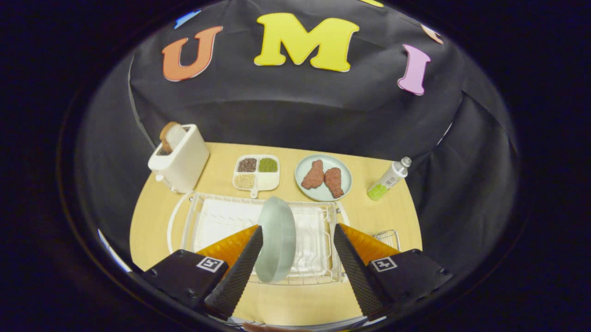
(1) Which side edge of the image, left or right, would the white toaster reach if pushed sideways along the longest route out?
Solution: right
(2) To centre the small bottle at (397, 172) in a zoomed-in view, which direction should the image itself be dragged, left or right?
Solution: left
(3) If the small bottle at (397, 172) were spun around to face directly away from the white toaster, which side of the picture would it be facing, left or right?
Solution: right
